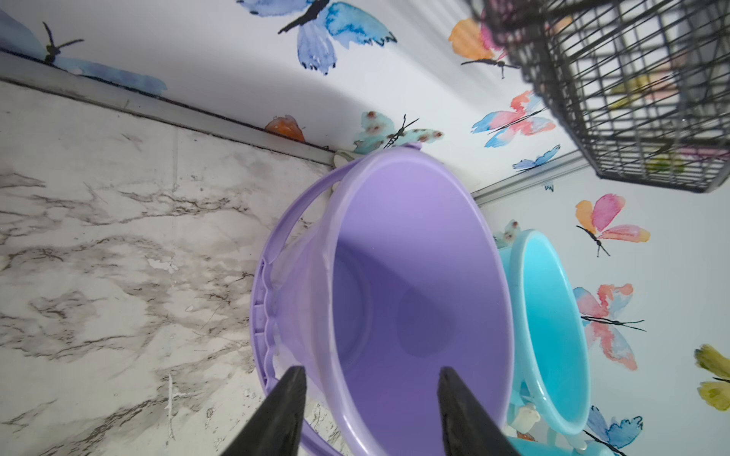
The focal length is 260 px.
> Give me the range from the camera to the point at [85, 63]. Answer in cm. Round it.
22
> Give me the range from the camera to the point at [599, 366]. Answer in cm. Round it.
52
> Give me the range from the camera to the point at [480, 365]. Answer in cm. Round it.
23
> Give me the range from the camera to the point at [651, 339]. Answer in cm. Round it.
47
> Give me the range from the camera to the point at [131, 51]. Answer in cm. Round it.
22
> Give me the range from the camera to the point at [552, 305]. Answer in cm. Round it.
39
